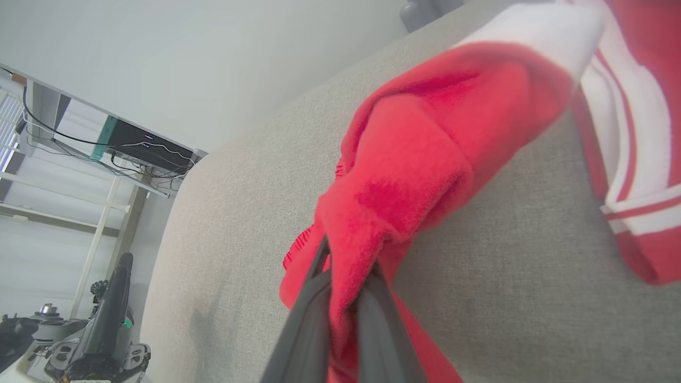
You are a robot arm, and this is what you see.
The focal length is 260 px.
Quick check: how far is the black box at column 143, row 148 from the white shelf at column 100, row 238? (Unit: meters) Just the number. 1.107
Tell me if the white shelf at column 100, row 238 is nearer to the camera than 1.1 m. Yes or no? no
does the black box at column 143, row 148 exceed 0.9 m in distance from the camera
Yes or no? yes
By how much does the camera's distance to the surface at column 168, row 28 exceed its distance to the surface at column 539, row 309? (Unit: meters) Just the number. 0.439
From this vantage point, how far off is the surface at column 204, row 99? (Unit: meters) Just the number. 0.789
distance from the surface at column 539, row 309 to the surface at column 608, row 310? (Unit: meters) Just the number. 0.030
